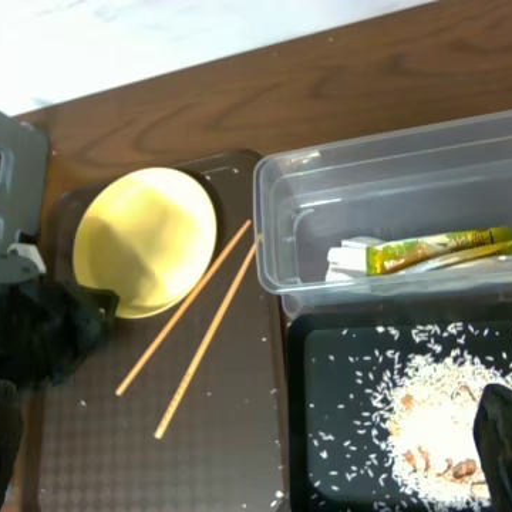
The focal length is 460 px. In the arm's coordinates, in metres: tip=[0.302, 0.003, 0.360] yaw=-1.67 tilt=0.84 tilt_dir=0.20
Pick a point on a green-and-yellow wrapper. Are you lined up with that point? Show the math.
Green-and-yellow wrapper: at (398, 255)
Spot straight below the gripper: (366, 430)
Gap right in the image ≈ 0.043 m
Gap up in the image ≈ 0.151 m
Image right, in the arm's axes = (cos(yaw), sin(yaw)) = (cos(-1.67), sin(-1.67)) = (-0.099, -0.995)
Image up, in the arm's axes = (-sin(yaw), cos(yaw)) = (0.995, -0.099)
Move = gap right × image right + gap up × image up = 0.043 × (-0.099, -0.995) + 0.151 × (0.995, -0.099) = (0.146, -0.058) m
New position = tip + move = (0.302, 0.003) + (0.146, -0.058) = (0.448, -0.055) m
Length of the move = √(0.146² + (-0.058)²) = 0.157 m
Lined up (within 0.02 m)? 0.157 ≥ 0.02, so no
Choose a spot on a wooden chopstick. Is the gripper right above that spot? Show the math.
Wooden chopstick: at (222, 256)
Spot straight below the gripper: (366, 430)
Gap right in the image ≈ -0.143 m
Gap up in the image ≈ 0.182 m
Image right, in the arm's axes = (cos(yaw), sin(yaw)) = (cos(-1.67), sin(-1.67)) = (-0.099, -0.995)
Image up, in the arm's axes = (-sin(yaw), cos(yaw)) = (0.995, -0.099)
Move = gap right × image right + gap up × image up = -0.143 × (-0.099, -0.995) + 0.182 × (0.995, -0.099) = (0.195, 0.124) m
New position = tip + move = (0.302, 0.003) + (0.195, 0.124) = (0.497, 0.127) m
Length of the move = √(0.195² + 0.124²) = 0.231 m
Lined up (within 0.02 m)? 0.231 ≥ 0.02, so no
